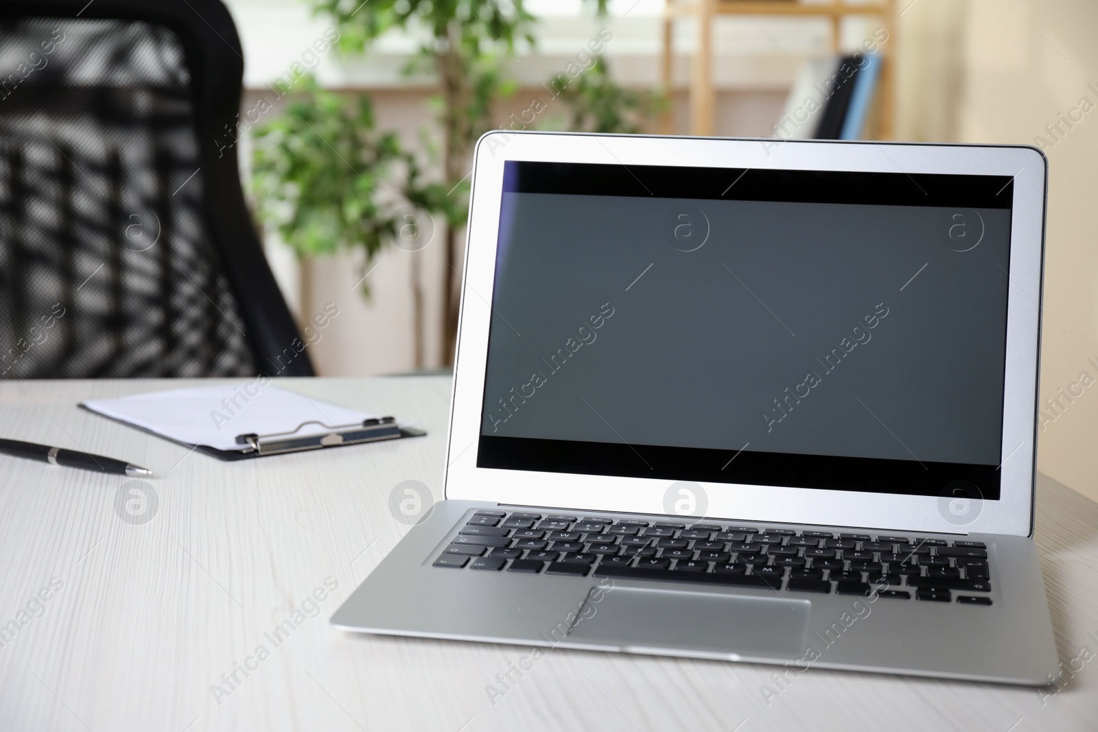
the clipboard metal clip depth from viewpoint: 103.6 cm
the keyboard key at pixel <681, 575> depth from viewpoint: 75.5 cm
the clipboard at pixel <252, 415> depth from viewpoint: 109.9 cm
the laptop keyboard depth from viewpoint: 77.9 cm
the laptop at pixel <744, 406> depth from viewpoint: 86.0 cm
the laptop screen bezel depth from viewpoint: 85.3 cm
